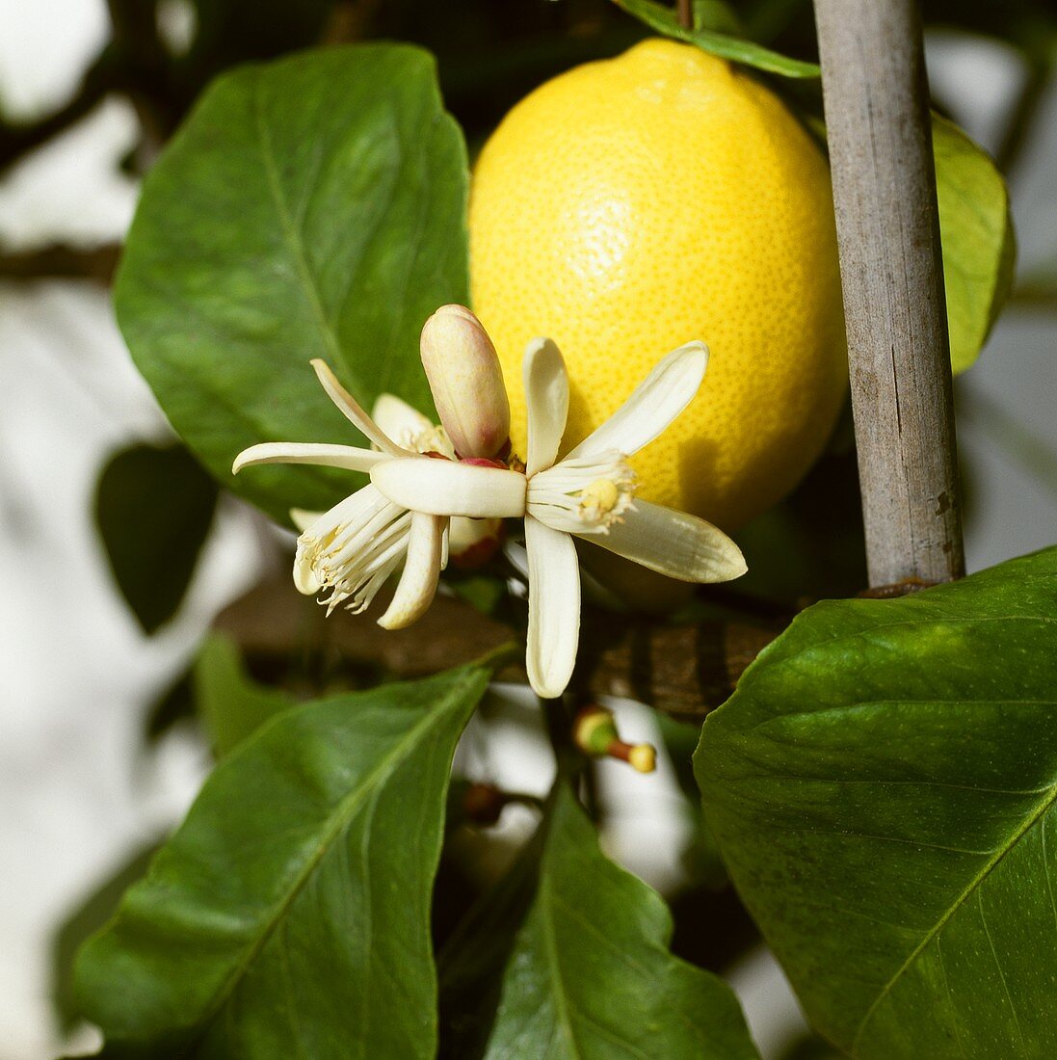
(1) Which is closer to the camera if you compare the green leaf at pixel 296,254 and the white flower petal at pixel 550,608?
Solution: the white flower petal
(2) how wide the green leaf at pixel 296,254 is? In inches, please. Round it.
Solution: ~2 inches
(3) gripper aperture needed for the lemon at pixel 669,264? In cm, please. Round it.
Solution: ~5 centimetres
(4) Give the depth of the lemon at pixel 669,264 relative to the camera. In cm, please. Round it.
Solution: ~21 centimetres
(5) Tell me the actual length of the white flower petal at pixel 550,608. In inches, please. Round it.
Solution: ~1 inch
